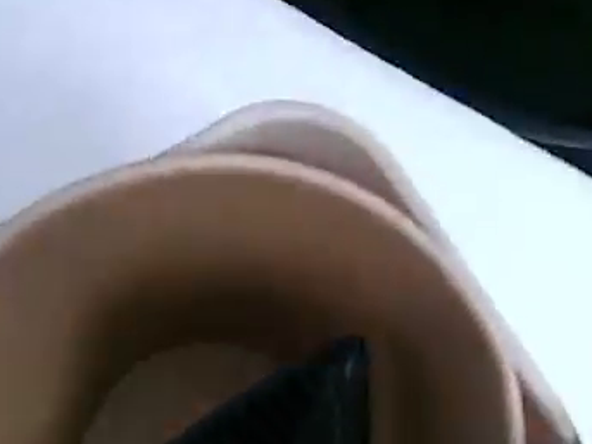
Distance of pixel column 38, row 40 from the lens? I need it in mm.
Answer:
266 mm.
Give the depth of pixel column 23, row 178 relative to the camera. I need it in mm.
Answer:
247 mm.
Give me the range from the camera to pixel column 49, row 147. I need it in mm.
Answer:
252 mm.
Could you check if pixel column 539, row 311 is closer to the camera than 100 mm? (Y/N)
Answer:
N.
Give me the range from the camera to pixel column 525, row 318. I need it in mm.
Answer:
249 mm.
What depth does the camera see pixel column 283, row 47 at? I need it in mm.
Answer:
277 mm.
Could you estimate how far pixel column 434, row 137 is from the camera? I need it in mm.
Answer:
271 mm.
